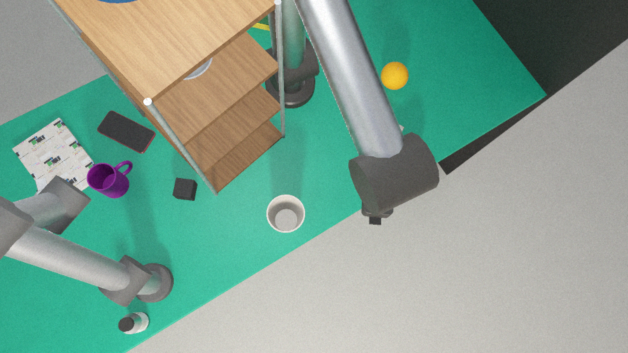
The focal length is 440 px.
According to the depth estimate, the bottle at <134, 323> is nine hundred fifty-two millimetres from the camera.
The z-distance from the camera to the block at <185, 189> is one thousand eighty millimetres.
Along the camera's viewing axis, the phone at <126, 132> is one thousand one hundred forty-nine millimetres out.
